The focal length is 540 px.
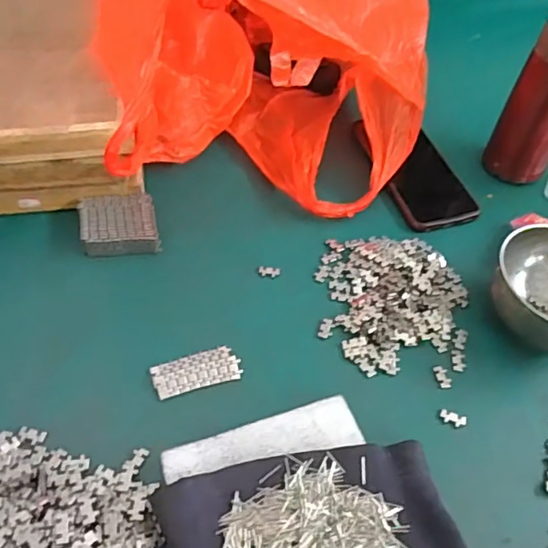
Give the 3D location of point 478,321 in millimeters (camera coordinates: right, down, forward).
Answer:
(175, 41, 464)

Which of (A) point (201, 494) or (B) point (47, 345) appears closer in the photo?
(A) point (201, 494)

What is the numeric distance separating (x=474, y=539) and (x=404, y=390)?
112 millimetres

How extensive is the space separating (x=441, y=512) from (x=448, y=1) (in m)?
0.895

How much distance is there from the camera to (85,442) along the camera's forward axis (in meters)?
0.377

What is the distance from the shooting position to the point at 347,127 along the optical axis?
0.610m

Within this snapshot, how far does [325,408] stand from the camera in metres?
0.395

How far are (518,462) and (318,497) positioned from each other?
15.5cm

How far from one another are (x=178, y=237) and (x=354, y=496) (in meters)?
0.266

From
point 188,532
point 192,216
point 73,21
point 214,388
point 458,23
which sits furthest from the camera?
point 458,23

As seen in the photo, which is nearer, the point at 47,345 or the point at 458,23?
the point at 47,345

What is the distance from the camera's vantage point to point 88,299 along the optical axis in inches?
17.51

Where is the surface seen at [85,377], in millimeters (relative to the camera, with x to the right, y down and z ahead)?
(-141, 78, 407)

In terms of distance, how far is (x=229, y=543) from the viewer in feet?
1.098

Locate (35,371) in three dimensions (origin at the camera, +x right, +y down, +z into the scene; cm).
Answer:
(-17.9, 7.4, 40.7)

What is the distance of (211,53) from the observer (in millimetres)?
534

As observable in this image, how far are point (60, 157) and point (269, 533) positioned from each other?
34.2 centimetres

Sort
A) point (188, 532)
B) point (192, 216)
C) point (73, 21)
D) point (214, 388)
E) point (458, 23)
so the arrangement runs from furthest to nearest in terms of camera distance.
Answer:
point (458, 23) > point (73, 21) > point (192, 216) > point (214, 388) > point (188, 532)

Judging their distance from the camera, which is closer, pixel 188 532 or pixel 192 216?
pixel 188 532

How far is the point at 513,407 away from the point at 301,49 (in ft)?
1.216

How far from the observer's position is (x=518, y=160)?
0.562 m

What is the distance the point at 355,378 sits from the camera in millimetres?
424

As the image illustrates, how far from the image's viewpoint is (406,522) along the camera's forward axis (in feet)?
1.148
